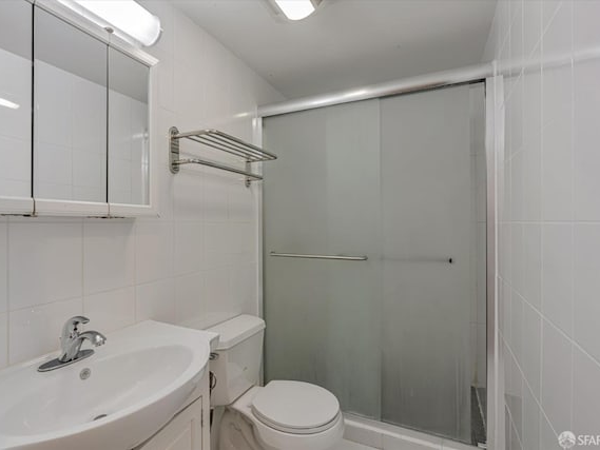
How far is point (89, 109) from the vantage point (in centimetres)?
99

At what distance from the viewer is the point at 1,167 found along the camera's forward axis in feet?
2.54

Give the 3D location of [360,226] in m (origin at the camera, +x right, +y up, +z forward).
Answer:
(0.34, -0.01, 1.75)

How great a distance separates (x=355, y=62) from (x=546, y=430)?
6.21 ft

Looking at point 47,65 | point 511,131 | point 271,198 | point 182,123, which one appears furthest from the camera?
point 271,198

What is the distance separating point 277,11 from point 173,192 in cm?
92

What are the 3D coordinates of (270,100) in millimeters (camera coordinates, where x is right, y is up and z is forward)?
(-210, 877, 2171)

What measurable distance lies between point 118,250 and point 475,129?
1.76 meters

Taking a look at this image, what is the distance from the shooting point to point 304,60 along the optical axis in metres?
1.86

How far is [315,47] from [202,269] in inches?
53.3

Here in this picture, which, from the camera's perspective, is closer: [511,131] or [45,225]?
[45,225]

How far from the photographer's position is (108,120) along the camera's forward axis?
1.04 m

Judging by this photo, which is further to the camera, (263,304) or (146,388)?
(263,304)

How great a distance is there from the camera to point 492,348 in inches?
57.3

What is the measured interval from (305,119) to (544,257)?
1.44m

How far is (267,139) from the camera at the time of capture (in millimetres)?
2005

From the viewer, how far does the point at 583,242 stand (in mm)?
599

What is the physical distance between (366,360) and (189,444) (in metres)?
1.07

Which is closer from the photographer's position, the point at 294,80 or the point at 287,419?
the point at 287,419

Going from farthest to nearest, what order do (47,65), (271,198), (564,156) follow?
(271,198), (47,65), (564,156)

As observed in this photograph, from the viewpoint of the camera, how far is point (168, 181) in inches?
52.1

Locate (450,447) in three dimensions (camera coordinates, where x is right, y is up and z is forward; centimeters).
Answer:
(73, -108, 152)

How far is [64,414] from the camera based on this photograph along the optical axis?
2.63 ft
